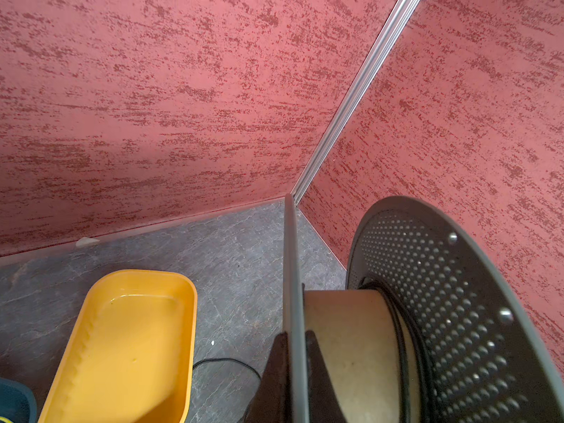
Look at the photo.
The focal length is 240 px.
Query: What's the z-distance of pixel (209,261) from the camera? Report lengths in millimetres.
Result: 589 mm
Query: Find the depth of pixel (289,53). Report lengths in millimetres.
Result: 477 mm
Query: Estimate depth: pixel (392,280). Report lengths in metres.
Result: 0.133 m
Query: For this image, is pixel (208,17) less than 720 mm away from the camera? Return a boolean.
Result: true
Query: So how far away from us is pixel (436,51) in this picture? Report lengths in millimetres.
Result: 541 mm
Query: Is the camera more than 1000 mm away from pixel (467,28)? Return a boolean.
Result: false
